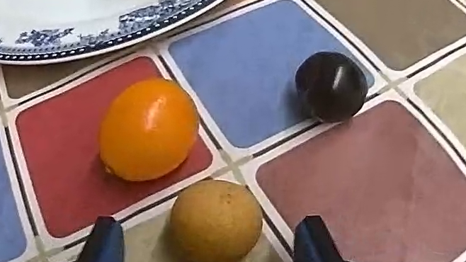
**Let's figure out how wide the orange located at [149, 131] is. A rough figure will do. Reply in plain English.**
Best guess: 3 cm.

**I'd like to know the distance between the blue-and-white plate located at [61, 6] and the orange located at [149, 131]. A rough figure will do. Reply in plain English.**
Roughly 12 cm.

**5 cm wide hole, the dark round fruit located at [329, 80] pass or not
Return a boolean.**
True

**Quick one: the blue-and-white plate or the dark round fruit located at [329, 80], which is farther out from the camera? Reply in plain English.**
The blue-and-white plate, I'd say.

